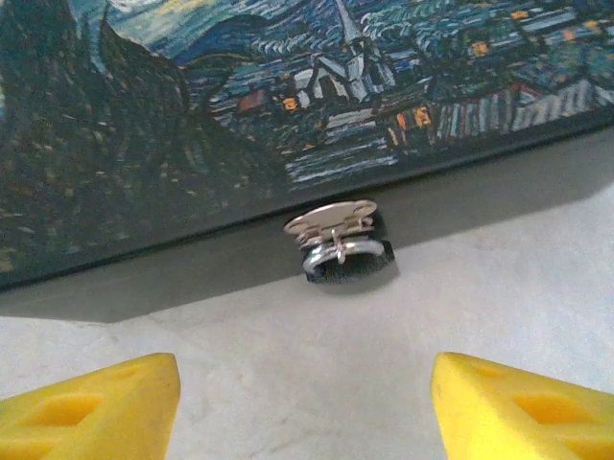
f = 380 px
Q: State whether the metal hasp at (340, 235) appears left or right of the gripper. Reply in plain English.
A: Right, as far as I can tell.
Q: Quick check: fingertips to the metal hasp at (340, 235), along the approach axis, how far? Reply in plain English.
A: Something like 2.8 centimetres.
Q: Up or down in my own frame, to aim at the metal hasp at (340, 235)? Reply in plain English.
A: Go up to aim at the metal hasp at (340, 235).
